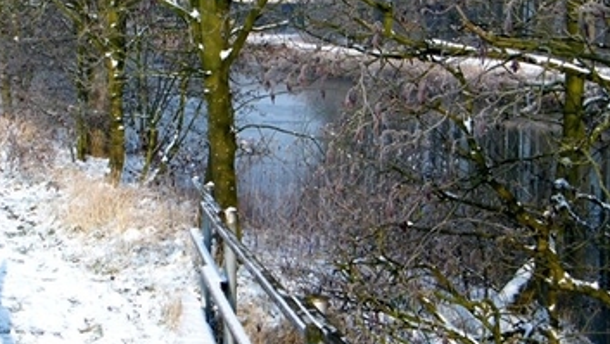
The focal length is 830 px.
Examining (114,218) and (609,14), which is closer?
(609,14)

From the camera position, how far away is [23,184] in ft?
42.2

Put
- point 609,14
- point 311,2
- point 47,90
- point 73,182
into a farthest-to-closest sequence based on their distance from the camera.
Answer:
point 47,90 → point 73,182 → point 311,2 → point 609,14

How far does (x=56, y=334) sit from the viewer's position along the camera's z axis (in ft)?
21.5

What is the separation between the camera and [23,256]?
28.9 ft

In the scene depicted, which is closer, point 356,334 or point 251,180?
point 356,334

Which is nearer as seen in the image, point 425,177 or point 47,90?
point 425,177

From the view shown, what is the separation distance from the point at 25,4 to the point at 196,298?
10241 mm

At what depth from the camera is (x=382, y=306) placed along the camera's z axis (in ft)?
25.0

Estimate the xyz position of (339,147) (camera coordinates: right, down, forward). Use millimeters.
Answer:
(277, -198, 6804)

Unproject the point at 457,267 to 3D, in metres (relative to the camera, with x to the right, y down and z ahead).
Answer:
(1.75, 1.10, 9.86)

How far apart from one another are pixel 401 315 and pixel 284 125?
14857 mm

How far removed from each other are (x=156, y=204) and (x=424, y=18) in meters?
5.65

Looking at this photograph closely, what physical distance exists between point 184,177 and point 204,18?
301 inches

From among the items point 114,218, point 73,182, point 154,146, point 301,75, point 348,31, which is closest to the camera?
point 301,75

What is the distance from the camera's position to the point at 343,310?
8305mm

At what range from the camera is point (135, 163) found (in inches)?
692

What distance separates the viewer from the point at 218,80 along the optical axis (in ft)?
29.4

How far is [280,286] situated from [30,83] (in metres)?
15.7

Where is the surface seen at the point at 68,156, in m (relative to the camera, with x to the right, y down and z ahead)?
(-4.87, -0.32, 16.80)

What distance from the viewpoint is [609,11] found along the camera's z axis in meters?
4.46

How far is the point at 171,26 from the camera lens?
12.6 m

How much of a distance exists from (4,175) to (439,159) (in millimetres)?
7106
